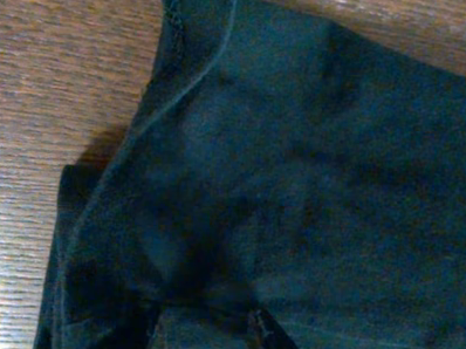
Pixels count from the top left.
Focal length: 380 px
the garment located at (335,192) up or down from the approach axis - Up.
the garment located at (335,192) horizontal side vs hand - Right.
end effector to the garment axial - 3.1 cm.
